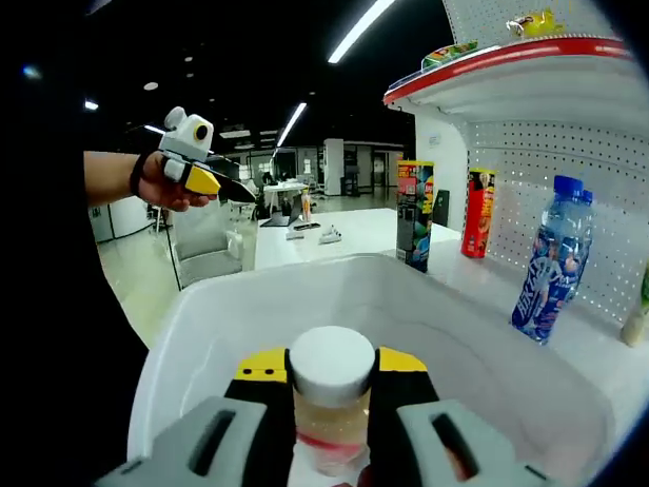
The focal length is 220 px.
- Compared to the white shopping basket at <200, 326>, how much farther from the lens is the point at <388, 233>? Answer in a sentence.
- The offset in depth of the point at <388, 233> relative to the white shopping basket at <200, 326> is 0.996 m.
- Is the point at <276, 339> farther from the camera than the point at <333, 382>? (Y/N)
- Y
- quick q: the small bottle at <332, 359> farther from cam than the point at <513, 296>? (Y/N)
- N
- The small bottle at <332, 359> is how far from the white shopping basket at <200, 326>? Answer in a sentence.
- The direct distance between the white shopping basket at <200, 326> and the small bottle at <332, 359> works out to 0.228 m.
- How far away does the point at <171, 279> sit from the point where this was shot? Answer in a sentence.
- The point at <171, 279> appears at a camera distance of 2.589 m.
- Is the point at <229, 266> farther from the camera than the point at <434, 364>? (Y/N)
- Y
